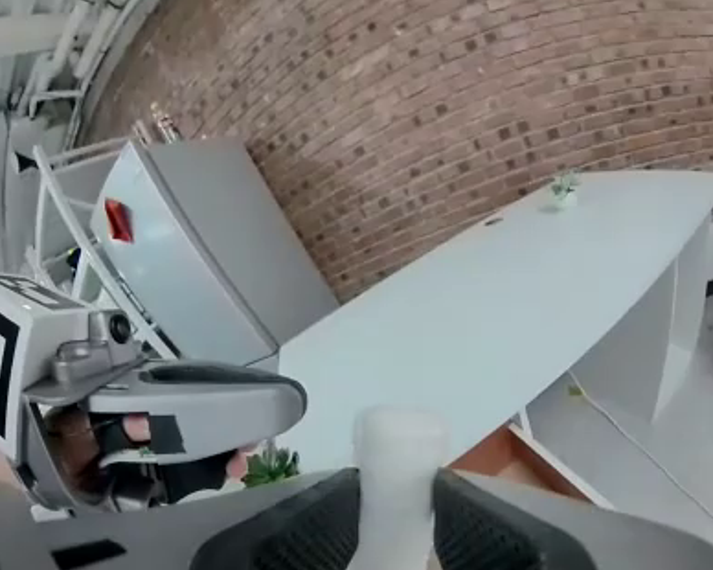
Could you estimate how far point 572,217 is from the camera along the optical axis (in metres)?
0.59

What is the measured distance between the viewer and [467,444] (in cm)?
24.4

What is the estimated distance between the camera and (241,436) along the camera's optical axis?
12.1 cm

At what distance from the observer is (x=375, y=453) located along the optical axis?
0.323 ft

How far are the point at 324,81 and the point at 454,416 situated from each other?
133.6 cm

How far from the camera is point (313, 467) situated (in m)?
0.32

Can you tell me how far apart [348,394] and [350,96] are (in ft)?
3.88

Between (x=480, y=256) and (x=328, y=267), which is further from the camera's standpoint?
(x=328, y=267)

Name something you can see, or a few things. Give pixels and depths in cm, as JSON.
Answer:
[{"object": "small white cylinder", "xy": [399, 484], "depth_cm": 9.4}]

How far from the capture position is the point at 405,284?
737 mm

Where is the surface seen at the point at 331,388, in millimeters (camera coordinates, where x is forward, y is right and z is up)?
(468, -47, -181)

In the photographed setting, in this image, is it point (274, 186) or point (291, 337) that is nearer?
point (291, 337)

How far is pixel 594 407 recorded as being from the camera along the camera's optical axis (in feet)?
2.67

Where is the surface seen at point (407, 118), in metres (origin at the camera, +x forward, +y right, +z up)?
(1.078, 0.188, 0.685)

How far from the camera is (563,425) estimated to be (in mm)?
837

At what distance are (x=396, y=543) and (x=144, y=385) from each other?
14.2 cm

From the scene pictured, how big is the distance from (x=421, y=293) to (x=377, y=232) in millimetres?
752

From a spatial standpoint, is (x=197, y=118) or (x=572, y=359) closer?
(x=572, y=359)
